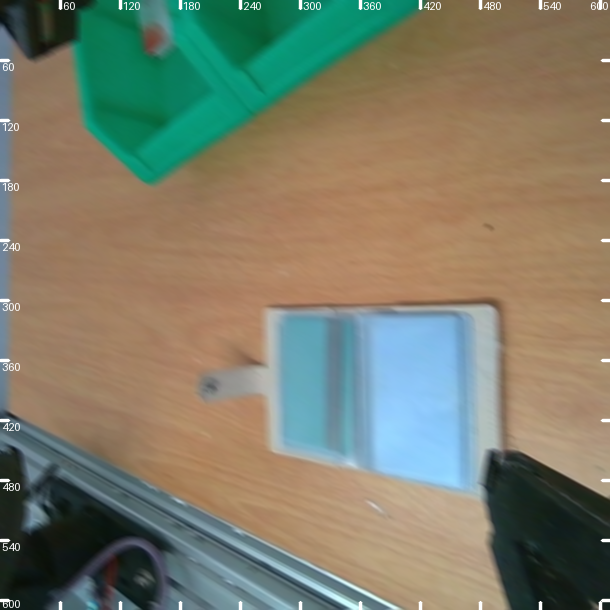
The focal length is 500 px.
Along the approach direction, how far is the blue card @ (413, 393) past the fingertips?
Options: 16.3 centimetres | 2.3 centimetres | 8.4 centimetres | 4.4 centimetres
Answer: 16.3 centimetres
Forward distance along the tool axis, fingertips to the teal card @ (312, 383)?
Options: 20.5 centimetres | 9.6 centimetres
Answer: 20.5 centimetres
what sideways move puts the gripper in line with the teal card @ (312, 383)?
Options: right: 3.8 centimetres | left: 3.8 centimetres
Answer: right: 3.8 centimetres
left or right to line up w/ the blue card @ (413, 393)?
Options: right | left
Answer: right
